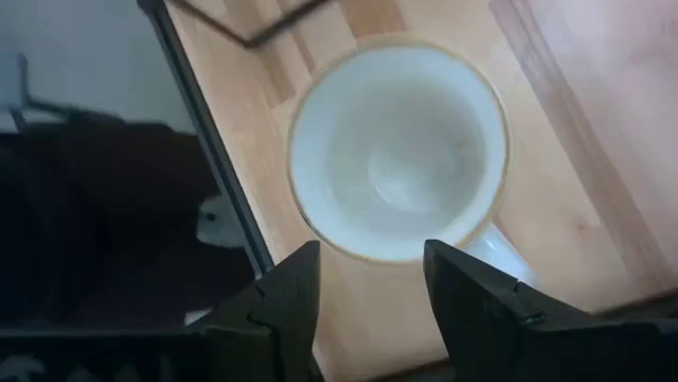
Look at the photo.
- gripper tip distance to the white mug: 160 mm.
